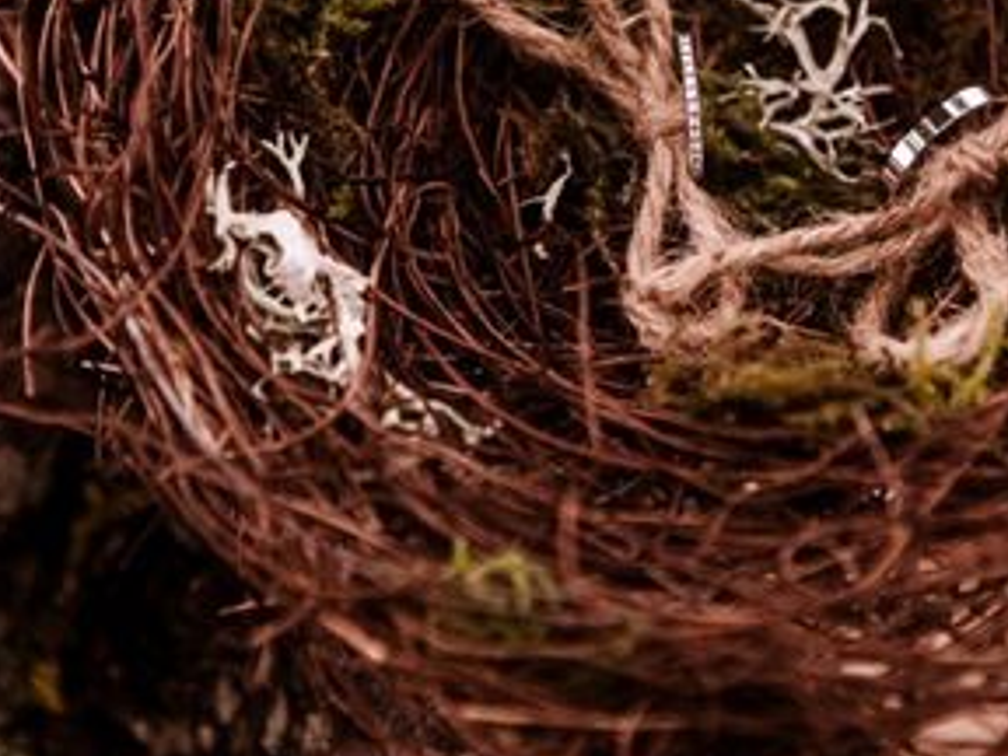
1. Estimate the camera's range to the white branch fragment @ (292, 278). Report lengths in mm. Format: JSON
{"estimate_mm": 337}
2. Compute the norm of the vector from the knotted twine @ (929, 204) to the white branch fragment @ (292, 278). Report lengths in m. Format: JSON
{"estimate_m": 0.083}
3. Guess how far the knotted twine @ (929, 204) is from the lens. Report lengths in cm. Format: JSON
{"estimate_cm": 35.9}
